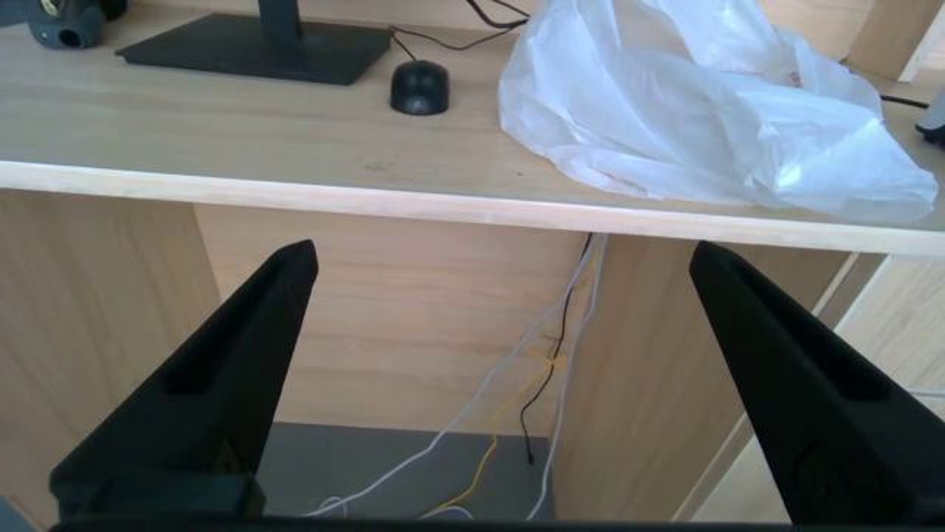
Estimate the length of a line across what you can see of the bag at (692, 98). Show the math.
Actual size ≈ 23.6 cm
Endpoints: (501, 78), (882, 118)
Size in the image = sqrt((882 - 501)^2 + (118 - 78)^2) = 383 px
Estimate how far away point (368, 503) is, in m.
1.044
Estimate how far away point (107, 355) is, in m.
0.694
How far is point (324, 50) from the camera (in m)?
0.503
